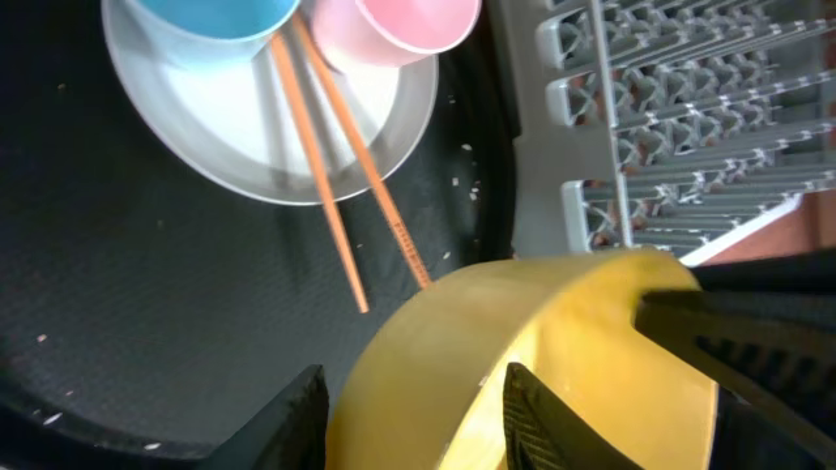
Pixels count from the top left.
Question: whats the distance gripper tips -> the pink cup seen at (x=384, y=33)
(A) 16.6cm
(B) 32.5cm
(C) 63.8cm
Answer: (A)

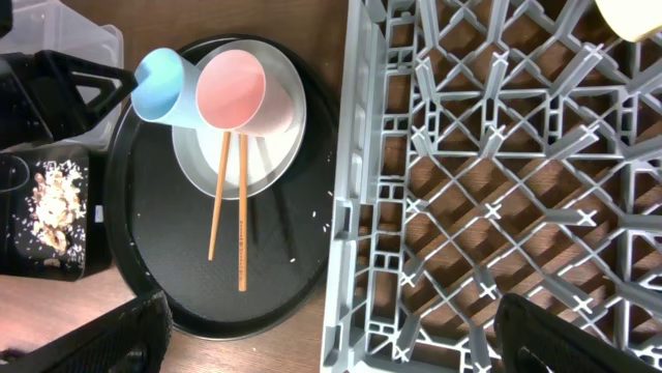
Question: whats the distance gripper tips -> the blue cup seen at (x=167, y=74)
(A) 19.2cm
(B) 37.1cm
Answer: (B)

